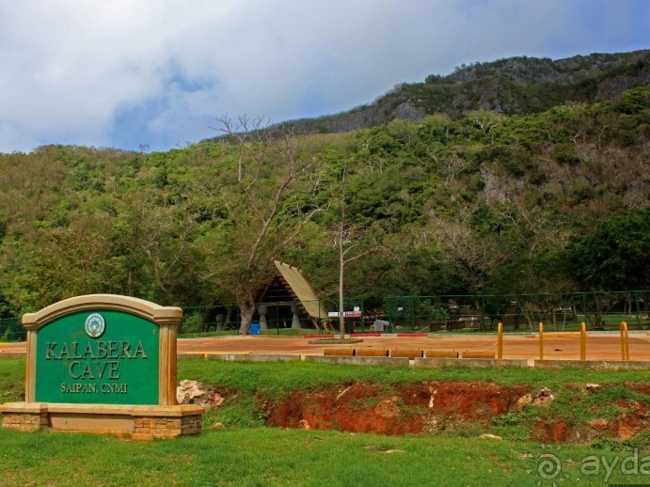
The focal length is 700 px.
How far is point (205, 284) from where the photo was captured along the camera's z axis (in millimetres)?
45308

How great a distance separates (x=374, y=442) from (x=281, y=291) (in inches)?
1361

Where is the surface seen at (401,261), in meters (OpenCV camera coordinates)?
(4.93, 1.19, 45.04)

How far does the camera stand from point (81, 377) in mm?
12278

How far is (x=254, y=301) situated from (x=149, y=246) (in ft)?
28.0

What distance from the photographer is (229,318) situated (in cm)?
4527

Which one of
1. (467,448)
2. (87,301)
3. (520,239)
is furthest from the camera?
(520,239)

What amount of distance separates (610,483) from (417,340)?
67.0ft

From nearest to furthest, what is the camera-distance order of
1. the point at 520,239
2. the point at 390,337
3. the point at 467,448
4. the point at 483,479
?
the point at 483,479 → the point at 467,448 → the point at 390,337 → the point at 520,239

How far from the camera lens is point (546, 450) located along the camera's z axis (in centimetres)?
1004

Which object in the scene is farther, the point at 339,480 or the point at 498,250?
the point at 498,250

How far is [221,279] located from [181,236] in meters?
12.4

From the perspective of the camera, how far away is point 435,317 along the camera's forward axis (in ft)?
121

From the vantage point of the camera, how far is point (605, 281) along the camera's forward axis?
35876 millimetres

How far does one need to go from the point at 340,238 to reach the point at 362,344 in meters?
8.74

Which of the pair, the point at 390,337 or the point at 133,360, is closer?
the point at 133,360

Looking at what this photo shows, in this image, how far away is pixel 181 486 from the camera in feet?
27.4

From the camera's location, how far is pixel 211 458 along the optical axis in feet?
30.9

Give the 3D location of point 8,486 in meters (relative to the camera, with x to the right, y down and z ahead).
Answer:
(-3.91, 3.01, 8.61)

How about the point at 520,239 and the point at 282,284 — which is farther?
the point at 520,239

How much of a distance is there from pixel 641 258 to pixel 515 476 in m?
29.8

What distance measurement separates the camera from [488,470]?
876 cm

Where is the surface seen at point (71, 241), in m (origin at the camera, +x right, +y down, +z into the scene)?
(-16.30, -0.15, 44.69)
